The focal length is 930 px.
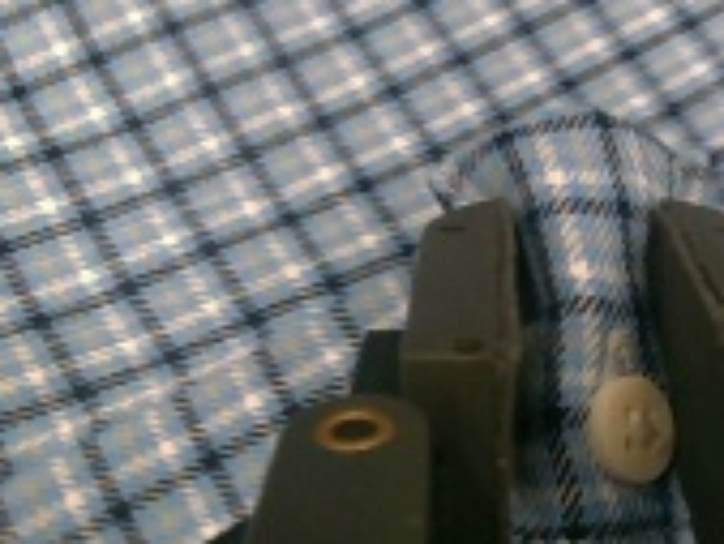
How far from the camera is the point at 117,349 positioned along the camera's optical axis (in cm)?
13.3

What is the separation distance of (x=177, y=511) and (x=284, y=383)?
0.067 ft

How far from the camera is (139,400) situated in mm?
130

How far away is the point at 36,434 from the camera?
0.429 ft

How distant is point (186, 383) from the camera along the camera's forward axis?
0.130 meters

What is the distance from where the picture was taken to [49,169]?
14.0cm

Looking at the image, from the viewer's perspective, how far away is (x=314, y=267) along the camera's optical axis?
5.31 inches

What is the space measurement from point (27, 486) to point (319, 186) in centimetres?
5.4

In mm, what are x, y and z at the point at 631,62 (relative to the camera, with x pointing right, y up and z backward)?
(43, 33, -141)

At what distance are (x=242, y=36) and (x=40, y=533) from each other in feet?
0.243

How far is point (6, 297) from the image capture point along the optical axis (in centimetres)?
13.5

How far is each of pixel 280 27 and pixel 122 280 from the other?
0.045 m

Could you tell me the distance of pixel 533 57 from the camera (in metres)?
0.142

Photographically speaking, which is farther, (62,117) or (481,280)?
(62,117)

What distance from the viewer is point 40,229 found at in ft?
0.451

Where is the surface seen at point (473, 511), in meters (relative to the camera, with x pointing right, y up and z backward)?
(0.009, -0.019, -0.075)

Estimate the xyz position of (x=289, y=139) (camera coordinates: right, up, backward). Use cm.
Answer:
(-1.0, 2.0, -14.0)

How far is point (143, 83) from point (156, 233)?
23 millimetres

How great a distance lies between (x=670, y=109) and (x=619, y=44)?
0.044 feet
